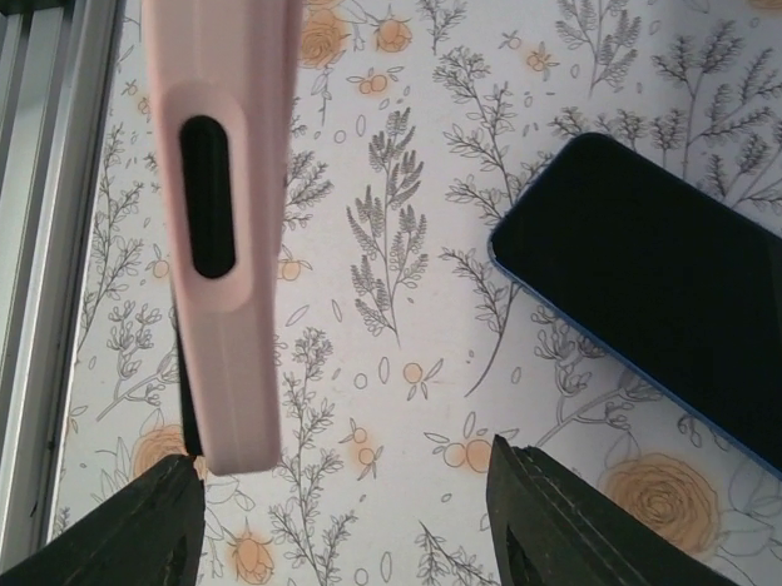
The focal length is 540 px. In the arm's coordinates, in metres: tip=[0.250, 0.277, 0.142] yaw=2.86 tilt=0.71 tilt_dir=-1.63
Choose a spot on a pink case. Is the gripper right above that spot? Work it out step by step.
Pink case: pixel (218, 29)
Where the gripper would land: (421, 449)
Gap right in the picture ≈ -0.002 m
Gap up in the picture ≈ 0.048 m
Picture right, in the arm's axes = (cos(yaw), sin(yaw)) = (cos(2.86), sin(2.86)) = (-0.961, 0.278)
Picture up, in the arm's axes = (-sin(yaw), cos(yaw)) = (-0.278, -0.961)
Move = gap right × picture right + gap up × picture up = -0.002 × (-0.961, 0.278) + 0.048 × (-0.278, -0.961) = (-0.011, -0.047) m
Target = tip + move = (0.250, 0.277) + (-0.011, -0.047) = (0.239, 0.230) m
Length of the move = √((-0.011)² + (-0.047)²) = 0.048 m
Lined up (within 0.02 m)? 0.048 ≥ 0.02, so no
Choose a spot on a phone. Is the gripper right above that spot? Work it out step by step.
Phone: pixel (719, 311)
Where the gripper would land: (421, 449)
Gap right in the picture ≈ 0.113 m
Gap up in the picture ≈ 0.049 m
Picture right, in the arm's axes = (cos(yaw), sin(yaw)) = (cos(2.86), sin(2.86)) = (-0.961, 0.278)
Picture up, in the arm's axes = (-sin(yaw), cos(yaw)) = (-0.278, -0.961)
Move = gap right × picture right + gap up × picture up = 0.113 × (-0.961, 0.278) + 0.049 × (-0.278, -0.961) = (-0.122, -0.016) m
Target = tip + move = (0.250, 0.277) + (-0.122, -0.016) = (0.128, 0.261) m
Length of the move = √((-0.122)² + (-0.016)²) = 0.123 m
Lined up (within 0.02 m)? 0.123 ≥ 0.02, so no
